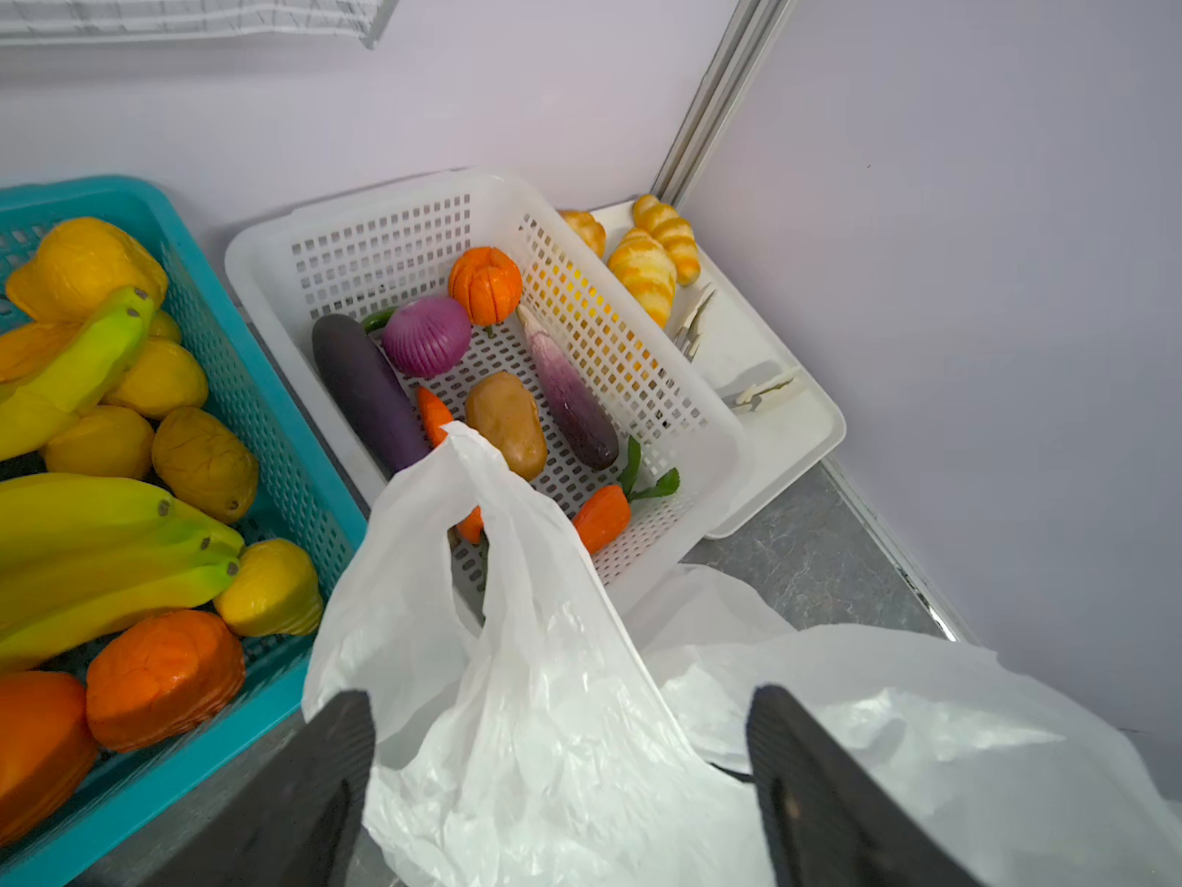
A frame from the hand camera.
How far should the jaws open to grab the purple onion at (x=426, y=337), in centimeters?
7.2 centimeters
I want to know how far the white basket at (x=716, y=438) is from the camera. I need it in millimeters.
404 millimeters
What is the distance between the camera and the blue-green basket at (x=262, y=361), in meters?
0.311 meters
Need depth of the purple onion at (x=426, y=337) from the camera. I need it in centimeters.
40.2 centimeters
